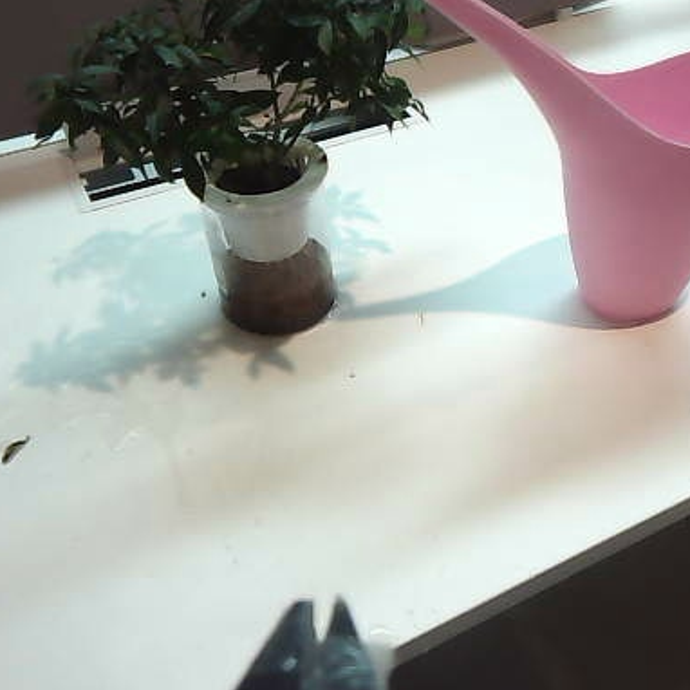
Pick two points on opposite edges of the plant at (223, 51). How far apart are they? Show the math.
Real size ~ 23.0 cm
Opposite edges: (108, 23), (418, 101)
Size in pixels = sqrt((418 - 108)**2 + (101 - 23)**2) = 320 px
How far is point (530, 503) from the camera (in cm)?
57.3
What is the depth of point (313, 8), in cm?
48.7
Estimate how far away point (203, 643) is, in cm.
50.1
